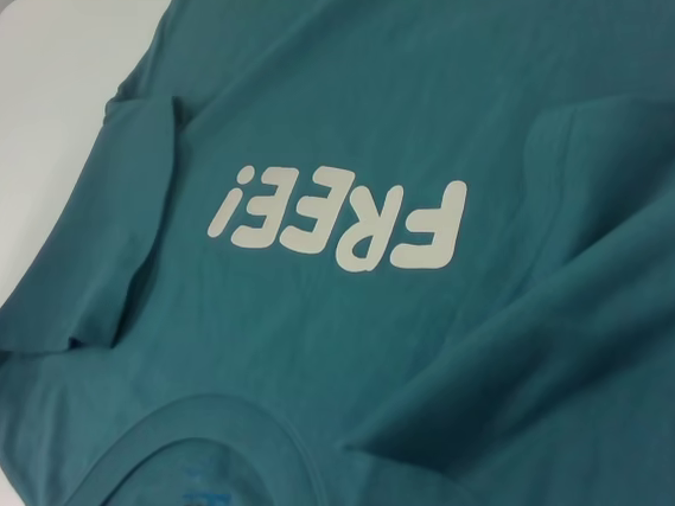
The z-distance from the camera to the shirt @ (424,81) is 40.6 cm.
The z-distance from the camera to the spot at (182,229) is 47.1 cm.
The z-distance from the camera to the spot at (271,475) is 34.8 cm.
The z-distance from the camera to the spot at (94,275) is 49.8 cm.
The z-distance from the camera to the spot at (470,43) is 39.8 cm.
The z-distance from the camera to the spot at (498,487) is 28.6 cm.
